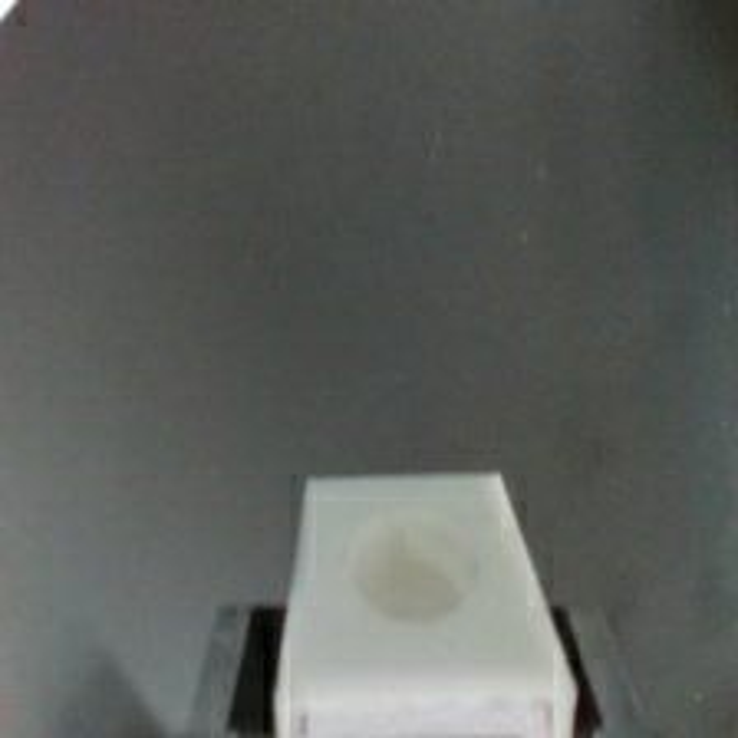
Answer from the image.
[request] Which is further into the scene, point column 4, row 555 or point column 601, row 611?
[reply] Point column 601, row 611.
[request] closer one? point column 673, row 591 / point column 47, row 258
[reply] Point column 47, row 258.
[request] Please determine how far apart point column 4, row 555 and point column 383, row 462 are.
[reply] 10.2 centimetres.
[request] Checking: how far is point column 383, row 462 from my camera right now?
[reply] 14.2 centimetres.
[request] What's the distance from my viewpoint to point column 196, row 502?
[reply] 14.0 centimetres.
[request] distance camera point column 107, row 604
[reply] 14.6 centimetres.
